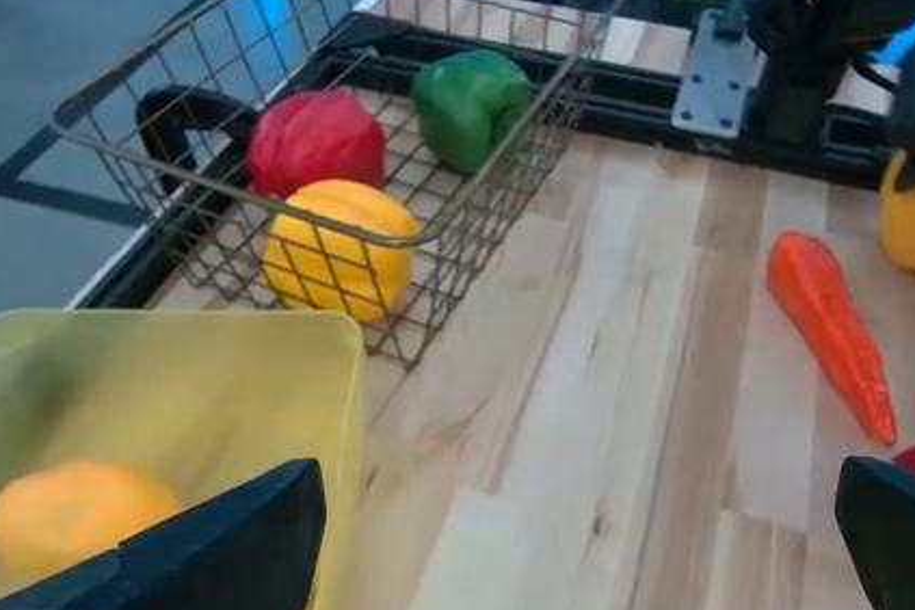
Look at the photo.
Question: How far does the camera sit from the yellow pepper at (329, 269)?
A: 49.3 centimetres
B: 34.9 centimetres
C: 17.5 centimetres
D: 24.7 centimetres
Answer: B

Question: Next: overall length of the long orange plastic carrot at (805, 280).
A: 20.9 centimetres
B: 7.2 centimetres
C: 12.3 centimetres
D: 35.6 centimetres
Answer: C

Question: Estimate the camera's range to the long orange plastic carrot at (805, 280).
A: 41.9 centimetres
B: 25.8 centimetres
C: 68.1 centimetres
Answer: A

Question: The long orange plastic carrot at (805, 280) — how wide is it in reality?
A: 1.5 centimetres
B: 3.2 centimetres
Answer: B

